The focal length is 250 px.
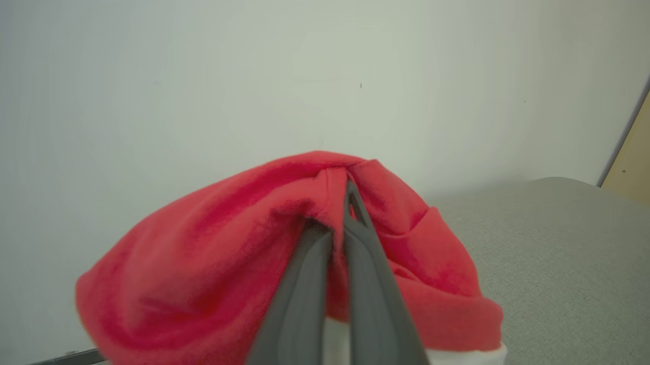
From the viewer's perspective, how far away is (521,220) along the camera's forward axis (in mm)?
475

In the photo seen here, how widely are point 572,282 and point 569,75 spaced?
0.488m

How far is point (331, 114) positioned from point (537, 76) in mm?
467

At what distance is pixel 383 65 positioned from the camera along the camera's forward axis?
1.438 ft

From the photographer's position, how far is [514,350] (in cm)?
26.7

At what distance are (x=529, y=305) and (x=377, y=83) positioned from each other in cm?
40.2

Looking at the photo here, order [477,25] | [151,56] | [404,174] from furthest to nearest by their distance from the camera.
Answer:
[404,174] > [477,25] > [151,56]

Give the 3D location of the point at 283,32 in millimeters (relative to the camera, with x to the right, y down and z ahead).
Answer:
(-63, -224, 377)

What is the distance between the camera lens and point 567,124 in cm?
63.9

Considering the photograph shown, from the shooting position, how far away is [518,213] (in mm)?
492

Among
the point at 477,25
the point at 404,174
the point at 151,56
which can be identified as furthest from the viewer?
the point at 404,174

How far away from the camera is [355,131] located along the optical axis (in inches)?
19.31

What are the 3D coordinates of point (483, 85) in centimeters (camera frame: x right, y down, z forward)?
(32.3, -19.5, 50.9)

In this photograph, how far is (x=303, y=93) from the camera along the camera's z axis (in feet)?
1.411

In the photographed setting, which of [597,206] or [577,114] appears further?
[577,114]

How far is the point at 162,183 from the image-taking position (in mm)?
441

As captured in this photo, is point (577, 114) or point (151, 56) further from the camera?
point (577, 114)

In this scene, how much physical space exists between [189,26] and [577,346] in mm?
626

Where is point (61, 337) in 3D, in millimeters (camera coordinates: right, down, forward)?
(-604, 359, 537)

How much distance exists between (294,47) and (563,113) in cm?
68.4

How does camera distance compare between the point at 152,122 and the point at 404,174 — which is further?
the point at 404,174

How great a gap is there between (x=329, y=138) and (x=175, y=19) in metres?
0.294

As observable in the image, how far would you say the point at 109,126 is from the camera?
1.227ft
